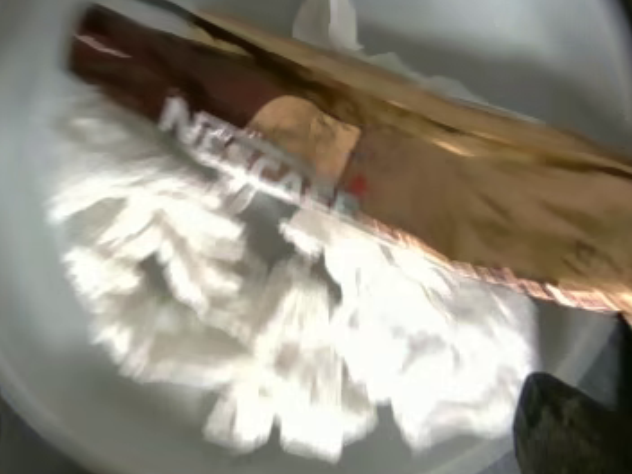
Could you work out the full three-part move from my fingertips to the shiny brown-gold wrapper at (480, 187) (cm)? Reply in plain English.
5.4 centimeters to the right, 1.3 centimeters up and 5.5 centimeters forward to reach the shiny brown-gold wrapper at (480, 187).
